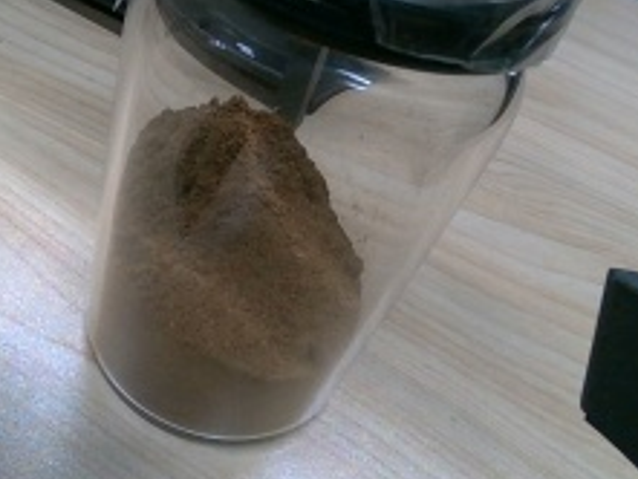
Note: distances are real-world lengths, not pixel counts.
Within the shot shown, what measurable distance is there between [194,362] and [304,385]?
1.3 cm

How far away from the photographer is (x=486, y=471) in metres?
0.083

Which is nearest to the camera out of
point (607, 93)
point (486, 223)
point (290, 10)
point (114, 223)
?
point (290, 10)

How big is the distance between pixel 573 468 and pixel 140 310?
6.2 centimetres

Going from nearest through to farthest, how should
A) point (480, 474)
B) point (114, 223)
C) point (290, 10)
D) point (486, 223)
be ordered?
point (290, 10) < point (114, 223) < point (480, 474) < point (486, 223)

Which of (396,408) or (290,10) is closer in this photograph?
(290,10)

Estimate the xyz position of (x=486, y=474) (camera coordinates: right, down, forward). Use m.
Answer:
(0.021, 0.030, 0.082)

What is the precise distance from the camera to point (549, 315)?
0.359ft

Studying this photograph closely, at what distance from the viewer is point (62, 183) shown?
9.2 centimetres

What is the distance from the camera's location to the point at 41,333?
73mm

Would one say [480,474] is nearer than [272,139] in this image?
No

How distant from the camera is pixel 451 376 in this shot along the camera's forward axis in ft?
0.302

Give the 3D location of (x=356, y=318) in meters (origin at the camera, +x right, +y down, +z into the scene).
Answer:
(0.003, 0.008, 0.062)

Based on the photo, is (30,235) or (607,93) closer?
(30,235)

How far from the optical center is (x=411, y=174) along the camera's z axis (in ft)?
0.160

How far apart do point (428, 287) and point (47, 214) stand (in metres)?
0.060

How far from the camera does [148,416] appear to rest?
7.1 centimetres

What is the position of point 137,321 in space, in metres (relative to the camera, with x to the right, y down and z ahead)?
(-0.019, 0.009, 0.063)

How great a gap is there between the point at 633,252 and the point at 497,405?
5.9 centimetres

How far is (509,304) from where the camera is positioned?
10.8cm

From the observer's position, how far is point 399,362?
91mm
